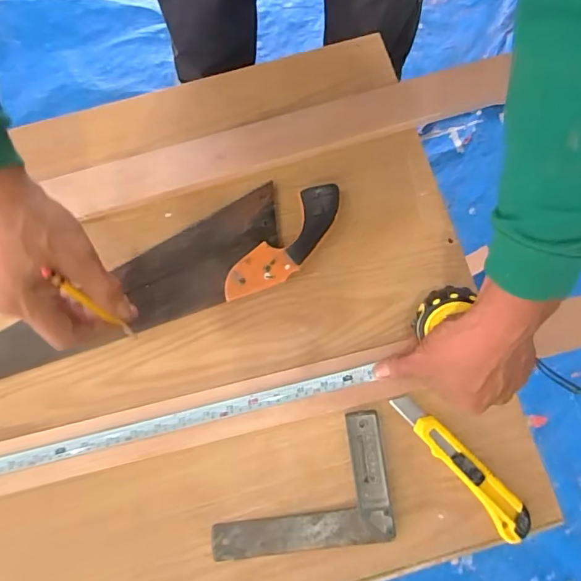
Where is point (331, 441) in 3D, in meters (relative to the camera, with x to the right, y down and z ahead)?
(0.044, 0.160, 0.462)

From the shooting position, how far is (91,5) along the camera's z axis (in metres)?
1.338

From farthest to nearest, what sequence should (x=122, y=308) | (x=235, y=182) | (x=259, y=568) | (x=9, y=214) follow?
(x=235, y=182) > (x=259, y=568) > (x=122, y=308) > (x=9, y=214)

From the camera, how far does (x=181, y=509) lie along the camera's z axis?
1.493 feet

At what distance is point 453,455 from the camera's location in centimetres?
45.3

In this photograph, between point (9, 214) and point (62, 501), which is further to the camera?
point (62, 501)

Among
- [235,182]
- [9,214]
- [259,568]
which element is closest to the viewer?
[9,214]

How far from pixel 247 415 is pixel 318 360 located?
0.096 metres

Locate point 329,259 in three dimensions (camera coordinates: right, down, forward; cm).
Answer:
(4.5, -3.7, 51.1)

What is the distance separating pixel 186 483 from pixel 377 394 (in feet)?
0.726

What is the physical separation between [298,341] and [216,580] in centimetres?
25.6

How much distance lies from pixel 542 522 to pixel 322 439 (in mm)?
241

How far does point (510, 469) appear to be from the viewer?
465mm

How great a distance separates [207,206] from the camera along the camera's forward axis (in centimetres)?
52.5

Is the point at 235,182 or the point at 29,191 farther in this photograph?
the point at 235,182

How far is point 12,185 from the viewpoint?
0.337 m

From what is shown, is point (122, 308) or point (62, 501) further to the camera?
point (62, 501)

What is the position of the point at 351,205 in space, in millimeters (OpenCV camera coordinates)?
(74, -102, 522)

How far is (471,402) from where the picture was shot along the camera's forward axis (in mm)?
383

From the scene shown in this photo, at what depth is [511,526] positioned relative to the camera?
438 mm

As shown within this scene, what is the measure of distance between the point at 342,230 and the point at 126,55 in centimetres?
111.3

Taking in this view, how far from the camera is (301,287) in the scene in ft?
1.644

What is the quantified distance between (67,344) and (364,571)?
356 mm
